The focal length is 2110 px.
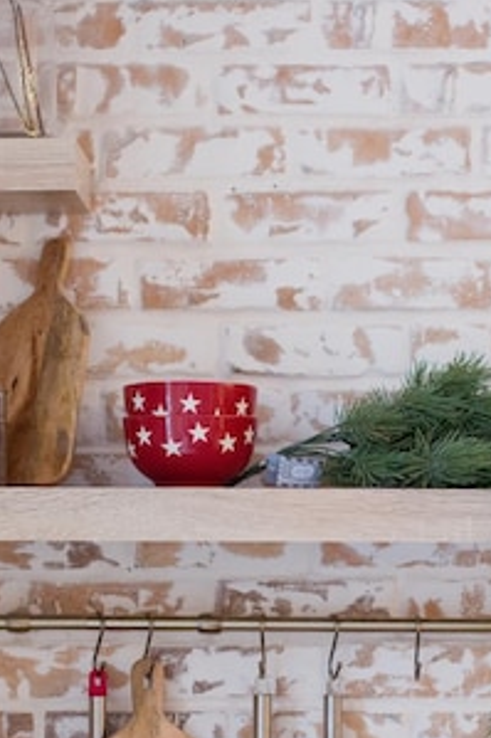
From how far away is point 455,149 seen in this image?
2.14m

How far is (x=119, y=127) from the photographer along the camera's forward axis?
7.07 feet

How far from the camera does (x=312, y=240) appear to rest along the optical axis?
2140mm

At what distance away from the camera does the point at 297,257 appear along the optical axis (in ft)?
7.01

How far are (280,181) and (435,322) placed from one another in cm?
21

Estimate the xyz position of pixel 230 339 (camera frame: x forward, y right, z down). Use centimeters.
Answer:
(213, -1, -3)

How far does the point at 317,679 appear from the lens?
82.4 inches

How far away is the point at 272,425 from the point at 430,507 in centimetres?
27

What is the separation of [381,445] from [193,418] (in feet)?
0.60

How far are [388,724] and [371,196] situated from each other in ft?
1.74

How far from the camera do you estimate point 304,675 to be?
6.87 ft

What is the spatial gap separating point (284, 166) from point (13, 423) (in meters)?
0.38

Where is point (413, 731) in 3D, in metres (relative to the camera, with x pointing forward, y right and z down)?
(2.09, 0.17, 0.36)

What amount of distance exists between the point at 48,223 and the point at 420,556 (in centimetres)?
50

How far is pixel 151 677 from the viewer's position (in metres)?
2.07

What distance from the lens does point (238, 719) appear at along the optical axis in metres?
2.09

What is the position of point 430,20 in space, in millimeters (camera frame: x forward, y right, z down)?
(2153, 187, -350)

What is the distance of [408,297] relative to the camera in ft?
7.00
